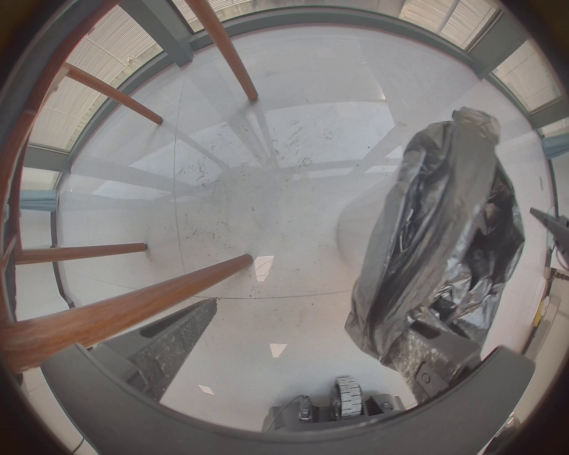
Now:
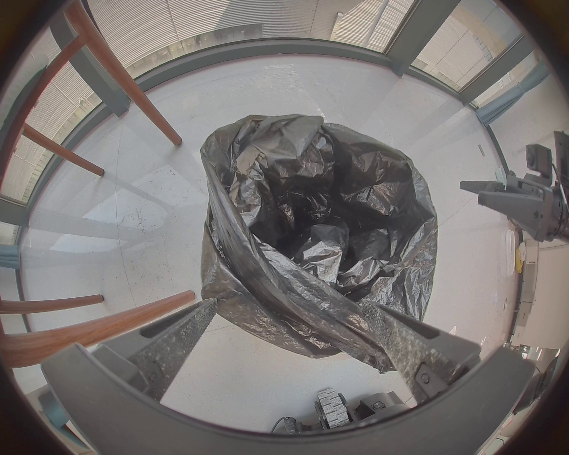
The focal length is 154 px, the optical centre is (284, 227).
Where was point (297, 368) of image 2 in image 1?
[330, 350]
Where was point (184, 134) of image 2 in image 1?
[260, 89]
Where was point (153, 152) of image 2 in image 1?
[222, 104]
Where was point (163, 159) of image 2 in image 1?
[234, 112]
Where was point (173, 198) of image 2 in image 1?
[243, 154]
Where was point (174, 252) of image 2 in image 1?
[238, 212]
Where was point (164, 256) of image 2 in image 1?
[224, 214]
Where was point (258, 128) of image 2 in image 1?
moved
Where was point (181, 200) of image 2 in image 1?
[253, 159]
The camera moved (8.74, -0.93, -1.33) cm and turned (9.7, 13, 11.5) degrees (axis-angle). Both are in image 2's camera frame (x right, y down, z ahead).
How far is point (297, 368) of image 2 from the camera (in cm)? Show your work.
Same point in image 1: (330, 350)
Lens distortion: too large to triangulate
Depth by eye: about 32.9 cm
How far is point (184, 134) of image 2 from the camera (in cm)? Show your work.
Same point in image 1: (260, 89)
Lens distortion: too large to triangulate
Depth by eye: about 36.5 cm
